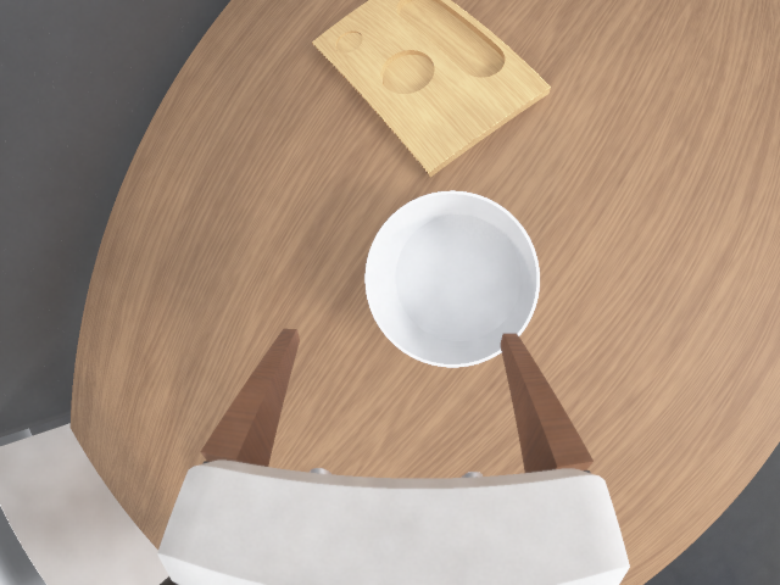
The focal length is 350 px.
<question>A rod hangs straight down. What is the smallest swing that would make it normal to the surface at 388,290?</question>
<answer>84 degrees.</answer>
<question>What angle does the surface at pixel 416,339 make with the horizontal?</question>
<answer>85 degrees.</answer>
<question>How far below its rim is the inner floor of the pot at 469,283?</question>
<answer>55 mm.</answer>
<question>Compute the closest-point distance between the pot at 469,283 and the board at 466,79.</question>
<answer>33 mm.</answer>
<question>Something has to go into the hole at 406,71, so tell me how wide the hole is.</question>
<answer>49 mm.</answer>
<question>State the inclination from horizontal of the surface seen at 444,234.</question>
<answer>0 degrees.</answer>
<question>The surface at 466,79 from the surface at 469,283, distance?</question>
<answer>171 mm.</answer>
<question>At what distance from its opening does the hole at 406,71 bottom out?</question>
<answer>8 mm.</answer>
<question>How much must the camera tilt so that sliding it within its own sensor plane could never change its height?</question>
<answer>16 degrees.</answer>
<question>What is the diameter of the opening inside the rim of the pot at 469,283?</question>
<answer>109 mm.</answer>
